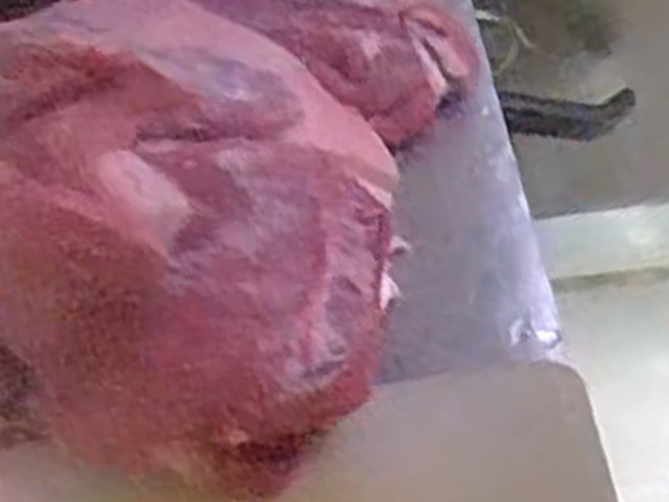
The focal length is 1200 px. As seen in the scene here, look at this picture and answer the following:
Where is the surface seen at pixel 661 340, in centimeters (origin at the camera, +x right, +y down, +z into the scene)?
(39.0, 10.6, 145.5)

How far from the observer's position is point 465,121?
597mm

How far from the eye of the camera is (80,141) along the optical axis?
47.6 cm

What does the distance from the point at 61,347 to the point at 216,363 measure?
69 mm

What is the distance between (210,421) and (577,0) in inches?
21.54

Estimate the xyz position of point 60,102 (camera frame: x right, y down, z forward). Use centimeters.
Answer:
(-11.2, -6.0, 48.6)

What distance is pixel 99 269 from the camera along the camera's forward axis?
18.08 inches

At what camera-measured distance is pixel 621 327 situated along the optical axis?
1447 millimetres

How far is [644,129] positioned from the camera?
41.93 inches

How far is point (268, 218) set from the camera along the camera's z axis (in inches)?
19.10

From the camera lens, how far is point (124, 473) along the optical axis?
492mm

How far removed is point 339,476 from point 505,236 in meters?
0.15

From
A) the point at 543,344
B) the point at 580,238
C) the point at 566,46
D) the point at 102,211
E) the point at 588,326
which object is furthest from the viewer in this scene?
the point at 588,326

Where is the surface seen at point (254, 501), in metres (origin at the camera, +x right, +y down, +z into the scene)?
(-0.033, 0.102, 0.495)

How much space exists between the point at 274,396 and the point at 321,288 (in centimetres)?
4.8

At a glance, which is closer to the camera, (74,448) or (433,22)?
(74,448)

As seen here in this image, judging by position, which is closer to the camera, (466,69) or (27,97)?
(27,97)

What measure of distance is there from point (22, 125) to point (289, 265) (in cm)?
12.2

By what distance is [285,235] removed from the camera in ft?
1.59

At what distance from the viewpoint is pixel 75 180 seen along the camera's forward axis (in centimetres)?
46.0

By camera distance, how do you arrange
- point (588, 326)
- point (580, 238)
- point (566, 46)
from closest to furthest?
1. point (566, 46)
2. point (580, 238)
3. point (588, 326)

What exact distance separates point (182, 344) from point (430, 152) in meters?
0.19

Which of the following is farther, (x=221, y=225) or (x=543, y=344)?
(x=543, y=344)
